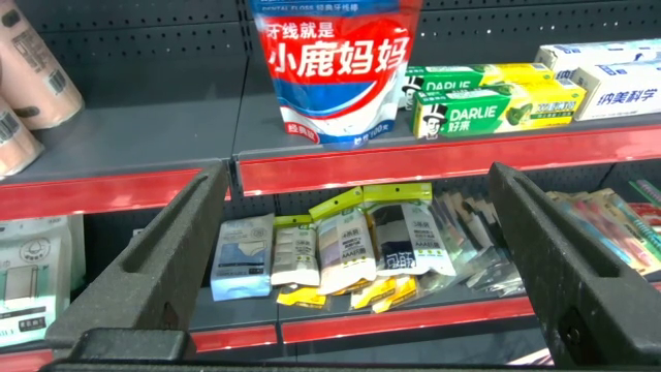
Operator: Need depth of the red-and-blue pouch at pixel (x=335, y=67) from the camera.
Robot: 32.6 cm from the camera.
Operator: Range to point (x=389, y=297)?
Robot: I'd say 83.6 cm.
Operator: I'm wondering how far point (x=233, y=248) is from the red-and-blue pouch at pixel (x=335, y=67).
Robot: Roughly 58.0 cm in a straight line.
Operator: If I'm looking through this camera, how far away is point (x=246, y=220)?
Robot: About 84.0 cm.
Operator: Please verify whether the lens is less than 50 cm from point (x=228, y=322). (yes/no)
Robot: no
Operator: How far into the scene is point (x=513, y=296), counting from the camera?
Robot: About 103.7 cm from the camera.
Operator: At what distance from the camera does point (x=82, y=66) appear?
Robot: 54.4 cm, roughly.
